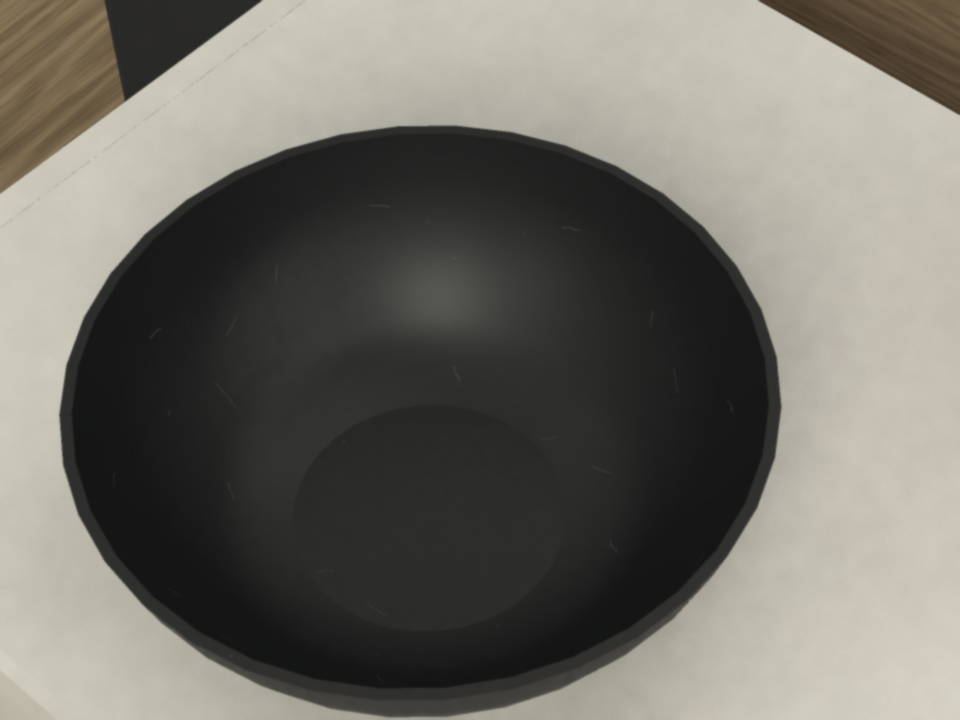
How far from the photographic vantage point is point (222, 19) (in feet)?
7.518

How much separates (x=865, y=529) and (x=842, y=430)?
3.2 cm

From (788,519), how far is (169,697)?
0.548 ft

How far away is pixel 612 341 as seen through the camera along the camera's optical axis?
622mm

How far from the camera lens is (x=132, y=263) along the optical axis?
59.4cm

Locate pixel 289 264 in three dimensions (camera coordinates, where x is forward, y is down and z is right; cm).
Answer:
(62.8, -2.6, -5.1)

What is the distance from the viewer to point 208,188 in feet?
1.998

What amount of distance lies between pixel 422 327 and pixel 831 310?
0.381 feet

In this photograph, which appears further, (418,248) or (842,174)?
(842,174)

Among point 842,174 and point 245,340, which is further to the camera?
point 842,174

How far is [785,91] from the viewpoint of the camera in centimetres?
70.9

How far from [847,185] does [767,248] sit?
3.5 centimetres

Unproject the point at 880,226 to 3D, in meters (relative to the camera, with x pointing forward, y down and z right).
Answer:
(0.674, -0.039, 0.116)

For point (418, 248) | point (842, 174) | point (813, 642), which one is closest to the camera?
point (813, 642)

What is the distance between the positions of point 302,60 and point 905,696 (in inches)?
10.96

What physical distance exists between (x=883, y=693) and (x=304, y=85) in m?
0.265

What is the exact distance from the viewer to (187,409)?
610mm

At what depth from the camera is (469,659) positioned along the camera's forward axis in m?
0.581

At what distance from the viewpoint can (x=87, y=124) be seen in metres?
1.569

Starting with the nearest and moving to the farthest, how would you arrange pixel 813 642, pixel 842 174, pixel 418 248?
pixel 813 642
pixel 418 248
pixel 842 174

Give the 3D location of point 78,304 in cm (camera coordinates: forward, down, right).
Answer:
(66.3, -1.6, -11.4)

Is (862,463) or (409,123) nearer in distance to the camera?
(862,463)

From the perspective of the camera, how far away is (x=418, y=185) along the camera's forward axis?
62.8 cm
